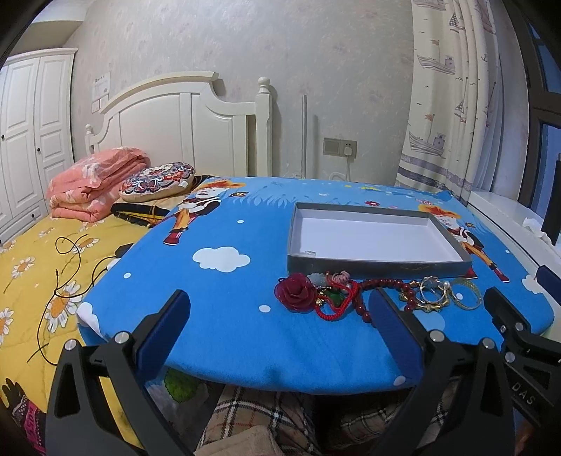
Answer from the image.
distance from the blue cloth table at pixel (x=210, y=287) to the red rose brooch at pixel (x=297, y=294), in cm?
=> 11.0 centimetres
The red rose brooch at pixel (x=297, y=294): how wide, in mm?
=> My estimate is 49 millimetres.
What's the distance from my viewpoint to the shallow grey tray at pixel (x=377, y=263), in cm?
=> Approximately 24.9 centimetres.
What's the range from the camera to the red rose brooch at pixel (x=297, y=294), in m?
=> About 0.224 metres from the camera.
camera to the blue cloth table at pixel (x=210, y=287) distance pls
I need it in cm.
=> Its depth is about 25.4 centimetres.
